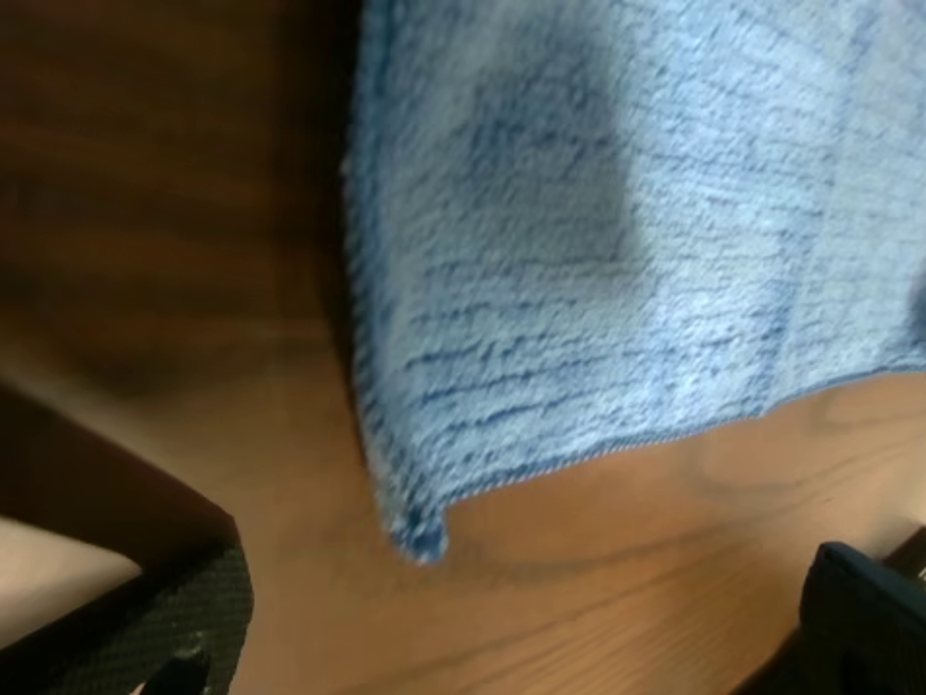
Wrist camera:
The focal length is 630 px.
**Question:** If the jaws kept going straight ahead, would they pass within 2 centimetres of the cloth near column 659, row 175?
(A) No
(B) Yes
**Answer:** A

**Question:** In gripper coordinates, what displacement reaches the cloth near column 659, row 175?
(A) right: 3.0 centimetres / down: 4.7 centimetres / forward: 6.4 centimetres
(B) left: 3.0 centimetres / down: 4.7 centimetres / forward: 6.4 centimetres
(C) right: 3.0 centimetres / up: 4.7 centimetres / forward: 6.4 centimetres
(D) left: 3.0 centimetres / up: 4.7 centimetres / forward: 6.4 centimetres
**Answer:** C

